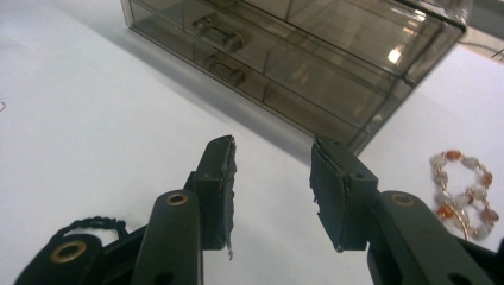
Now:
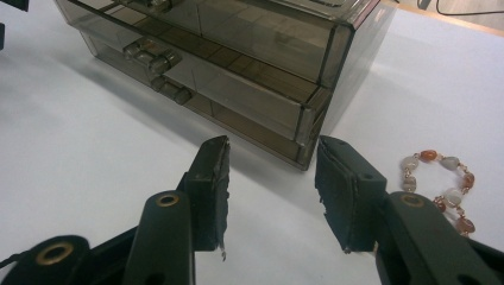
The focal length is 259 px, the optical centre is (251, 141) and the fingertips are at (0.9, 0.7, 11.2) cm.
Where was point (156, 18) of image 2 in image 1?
out of view
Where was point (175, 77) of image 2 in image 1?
[242, 57]
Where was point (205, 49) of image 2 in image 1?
[278, 32]
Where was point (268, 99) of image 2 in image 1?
[345, 86]
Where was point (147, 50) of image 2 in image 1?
[217, 27]
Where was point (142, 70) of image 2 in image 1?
[188, 47]
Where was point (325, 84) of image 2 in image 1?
[408, 78]
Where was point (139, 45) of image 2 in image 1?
[209, 21]
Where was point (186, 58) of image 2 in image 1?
[259, 39]
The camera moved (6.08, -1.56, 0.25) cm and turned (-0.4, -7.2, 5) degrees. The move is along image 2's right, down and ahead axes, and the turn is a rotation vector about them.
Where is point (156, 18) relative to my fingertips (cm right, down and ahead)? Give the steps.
Same point in image 1: out of view, so can't triangulate
Depth by eye ≈ 15.9 cm
Right of the camera ≈ -5.9 cm
Down from the camera ≈ -7.7 cm
Offset = (right, down, depth) - fingertips = (-5.9, -7.7, 15.9) - (0.9, 0.7, 11.2) = (-6.8, -8.4, 4.7) cm
Between the fingers? no
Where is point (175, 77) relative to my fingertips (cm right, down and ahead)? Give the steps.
Same point in image 1: (242, 57)
Lens distortion: small
Corrected for the turn = (242, 57) rotated by (0.4, 7.2, -5) degrees = (267, 55)
Parallax in x = 267 - 175 = 92 px
Pixels from centre = 267 - 251 = 16 px
Depth = (focal length × move right - pixels from centre × move ahead) / parallax = (259 × 6.08 - 16 × 0.25) / 92 = (1574.72 - 4) / 92 = 1570.72 / 92 = 17.1 cm
Right of the camera = (x - centre x) × depth / focal length = (175 - 251) × 17.1 / 259 = -5.0 cm
Down from the camera = (y - centre y) × depth / focal length = (77 - 141) × 17.1 / 259 = -4.2 cm
Offset = (right, down, depth) - fingertips = (-5.0, -4.2, 17.1) - (0.9, 0.7, 11.2) = (-5.9, -4.9, 5.9) cm
Between the fingers? no
